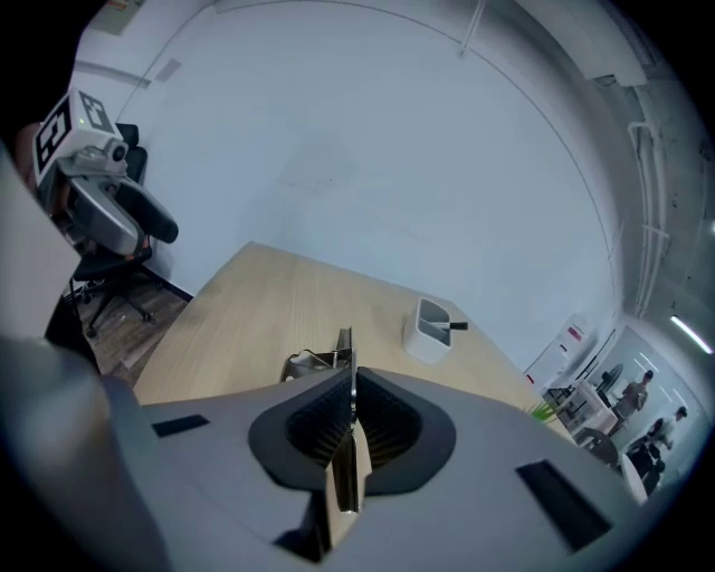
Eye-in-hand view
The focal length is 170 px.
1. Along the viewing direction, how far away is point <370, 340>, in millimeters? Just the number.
340
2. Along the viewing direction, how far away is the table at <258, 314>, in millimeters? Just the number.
270
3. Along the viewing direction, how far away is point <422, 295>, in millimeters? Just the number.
770
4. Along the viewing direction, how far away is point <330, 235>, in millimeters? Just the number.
779
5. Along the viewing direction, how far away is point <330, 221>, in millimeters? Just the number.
752
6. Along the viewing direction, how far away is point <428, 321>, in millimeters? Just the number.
419
